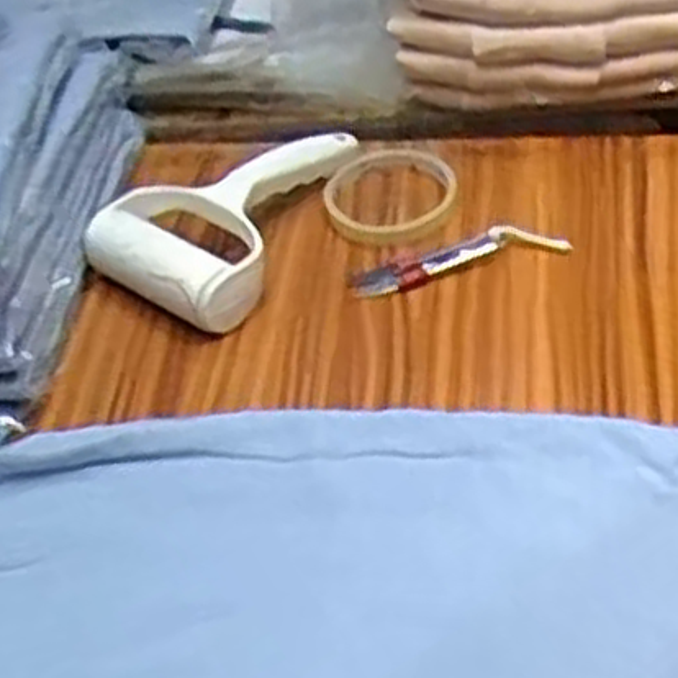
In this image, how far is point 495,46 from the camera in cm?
77.2

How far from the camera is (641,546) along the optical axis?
0.544 meters

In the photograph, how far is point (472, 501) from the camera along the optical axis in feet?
1.912

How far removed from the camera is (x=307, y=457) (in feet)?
2.047

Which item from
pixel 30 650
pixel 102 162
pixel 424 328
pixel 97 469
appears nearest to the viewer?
pixel 30 650

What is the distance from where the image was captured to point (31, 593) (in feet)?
1.914

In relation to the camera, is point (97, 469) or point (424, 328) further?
point (424, 328)

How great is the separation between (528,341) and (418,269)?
0.305ft

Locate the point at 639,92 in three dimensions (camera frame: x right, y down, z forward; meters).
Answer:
(0.203, -0.164, 0.789)

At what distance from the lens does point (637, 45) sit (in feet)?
2.503

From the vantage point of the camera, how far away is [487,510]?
0.578 m

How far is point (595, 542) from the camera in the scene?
55.1 cm

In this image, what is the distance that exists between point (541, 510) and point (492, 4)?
354 millimetres

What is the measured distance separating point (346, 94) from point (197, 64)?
0.111m

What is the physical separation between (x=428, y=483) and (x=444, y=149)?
0.308 m

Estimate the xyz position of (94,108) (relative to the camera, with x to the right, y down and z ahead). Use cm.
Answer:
(-15.8, -14.7, 78.5)

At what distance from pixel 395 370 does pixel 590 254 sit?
0.149m

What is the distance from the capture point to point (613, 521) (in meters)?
0.559

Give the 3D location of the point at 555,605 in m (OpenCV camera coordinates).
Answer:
(0.103, 0.126, 0.530)

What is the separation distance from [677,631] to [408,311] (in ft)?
0.887

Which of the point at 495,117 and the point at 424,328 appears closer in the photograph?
the point at 424,328

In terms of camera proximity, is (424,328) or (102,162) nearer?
(424,328)

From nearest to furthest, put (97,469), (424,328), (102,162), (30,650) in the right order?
(30,650)
(97,469)
(424,328)
(102,162)
